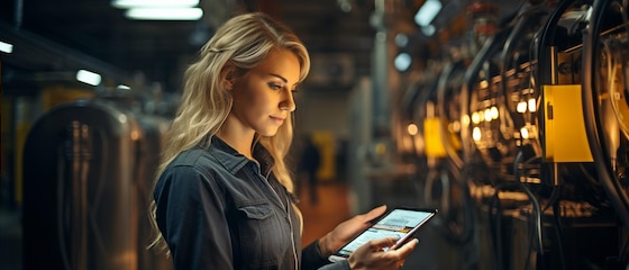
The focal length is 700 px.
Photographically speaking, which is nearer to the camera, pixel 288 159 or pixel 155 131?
pixel 288 159

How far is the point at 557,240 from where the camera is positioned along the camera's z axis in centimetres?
213

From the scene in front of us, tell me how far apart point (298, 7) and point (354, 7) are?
3814 mm

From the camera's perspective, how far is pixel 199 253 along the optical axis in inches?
63.5

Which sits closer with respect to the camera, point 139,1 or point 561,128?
point 561,128

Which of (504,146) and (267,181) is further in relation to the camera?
(504,146)

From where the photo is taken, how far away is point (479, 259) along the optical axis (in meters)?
3.03

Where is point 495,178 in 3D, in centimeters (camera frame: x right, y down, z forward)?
(74, 18, 285)

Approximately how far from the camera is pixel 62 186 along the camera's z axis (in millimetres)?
3301

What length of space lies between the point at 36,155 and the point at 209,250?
2.00 m

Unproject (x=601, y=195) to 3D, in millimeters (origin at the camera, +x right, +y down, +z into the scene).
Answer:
(836, 175, 2050)

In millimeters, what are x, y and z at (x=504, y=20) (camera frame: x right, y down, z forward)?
(715, -428, 2639)

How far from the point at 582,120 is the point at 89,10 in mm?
5823

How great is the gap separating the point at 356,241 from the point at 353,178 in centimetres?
1076

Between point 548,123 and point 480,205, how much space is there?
126cm

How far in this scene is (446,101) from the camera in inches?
161

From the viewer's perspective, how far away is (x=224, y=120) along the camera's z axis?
185 centimetres

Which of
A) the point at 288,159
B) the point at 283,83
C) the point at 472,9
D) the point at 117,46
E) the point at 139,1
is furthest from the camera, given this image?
the point at 117,46

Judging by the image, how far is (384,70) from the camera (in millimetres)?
8122

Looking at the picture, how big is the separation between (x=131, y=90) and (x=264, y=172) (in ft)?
12.5

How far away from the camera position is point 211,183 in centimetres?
170

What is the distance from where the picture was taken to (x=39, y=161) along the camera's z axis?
3298 mm

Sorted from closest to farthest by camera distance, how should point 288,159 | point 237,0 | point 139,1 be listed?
point 288,159
point 139,1
point 237,0
